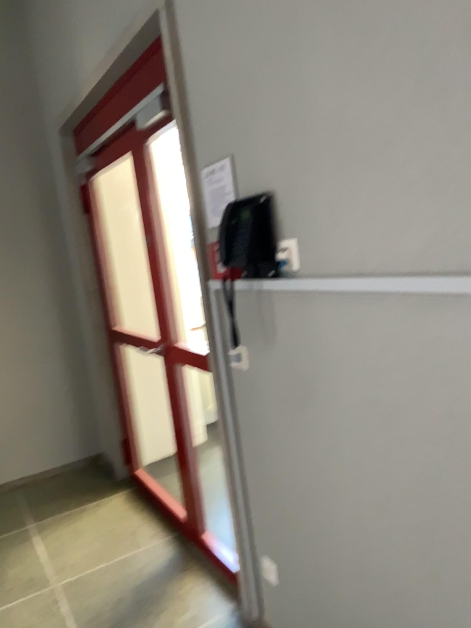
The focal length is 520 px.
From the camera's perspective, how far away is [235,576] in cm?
234

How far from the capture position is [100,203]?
12.2 ft

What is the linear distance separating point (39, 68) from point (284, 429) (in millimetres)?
3149

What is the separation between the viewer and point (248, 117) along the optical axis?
5.04ft

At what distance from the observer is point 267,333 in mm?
1664

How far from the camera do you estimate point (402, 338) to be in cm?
117

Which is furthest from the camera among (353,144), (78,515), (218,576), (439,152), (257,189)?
(78,515)

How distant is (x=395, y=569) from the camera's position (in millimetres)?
1329

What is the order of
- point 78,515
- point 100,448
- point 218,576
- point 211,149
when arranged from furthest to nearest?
point 100,448
point 78,515
point 218,576
point 211,149

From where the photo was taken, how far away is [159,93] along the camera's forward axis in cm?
208

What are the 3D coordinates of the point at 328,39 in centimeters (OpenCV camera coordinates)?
(21, -63, 119)

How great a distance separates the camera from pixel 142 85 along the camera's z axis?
2.25 metres

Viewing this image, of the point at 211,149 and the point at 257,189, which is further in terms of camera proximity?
the point at 211,149

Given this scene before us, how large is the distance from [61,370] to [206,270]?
7.95ft

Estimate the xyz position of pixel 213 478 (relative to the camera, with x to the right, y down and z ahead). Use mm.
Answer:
(-156, 1124, 3512)

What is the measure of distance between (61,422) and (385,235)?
11.1 ft

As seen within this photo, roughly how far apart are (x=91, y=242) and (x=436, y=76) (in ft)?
8.59

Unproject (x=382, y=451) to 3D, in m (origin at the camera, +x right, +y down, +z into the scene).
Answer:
(0.36, 0.35, 1.29)

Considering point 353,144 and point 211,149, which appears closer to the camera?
point 353,144

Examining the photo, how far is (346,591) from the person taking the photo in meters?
1.53

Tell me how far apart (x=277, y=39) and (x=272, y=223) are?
48 centimetres

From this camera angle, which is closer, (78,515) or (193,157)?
(193,157)

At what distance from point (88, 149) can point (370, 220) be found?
7.86ft
